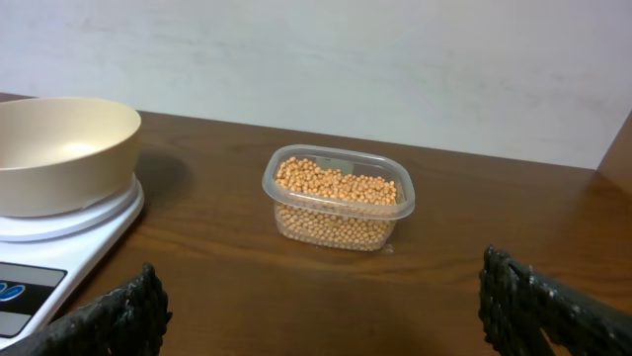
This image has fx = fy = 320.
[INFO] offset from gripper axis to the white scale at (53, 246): 0.231 meters to the left, 0.102 meters down
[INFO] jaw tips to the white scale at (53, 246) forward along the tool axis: 0.157 meters
